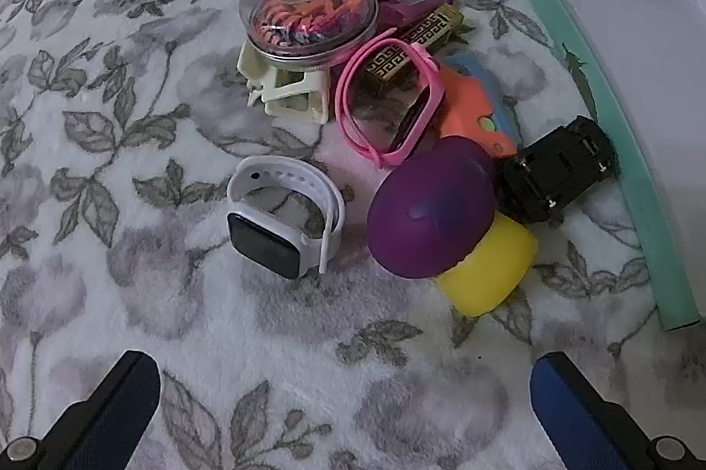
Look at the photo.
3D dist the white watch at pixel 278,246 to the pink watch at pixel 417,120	0.091 metres.
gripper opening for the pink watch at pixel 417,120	0.049 metres.
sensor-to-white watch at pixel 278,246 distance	0.180 metres.
